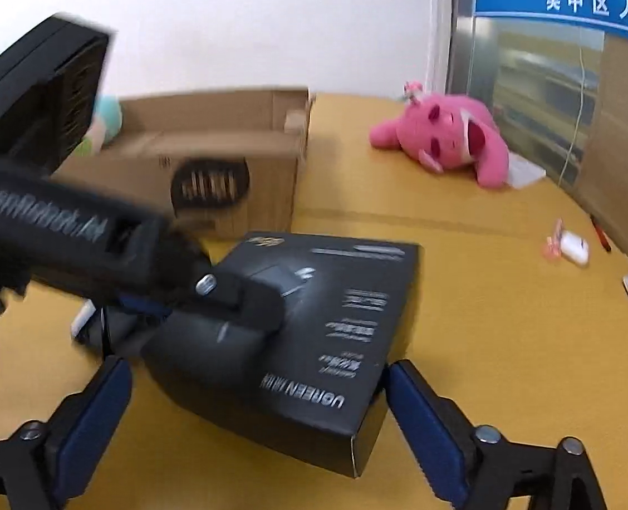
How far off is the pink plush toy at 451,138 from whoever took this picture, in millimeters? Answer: It's 441 mm away.
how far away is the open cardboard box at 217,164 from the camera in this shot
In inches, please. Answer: 9.9 in from the camera.
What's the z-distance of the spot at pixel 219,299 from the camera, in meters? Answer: Close to 0.109 m.
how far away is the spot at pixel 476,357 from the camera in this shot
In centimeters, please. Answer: Approximately 21.5 cm.
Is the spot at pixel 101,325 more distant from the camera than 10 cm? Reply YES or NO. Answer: YES
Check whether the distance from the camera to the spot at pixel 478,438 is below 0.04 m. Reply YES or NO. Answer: NO
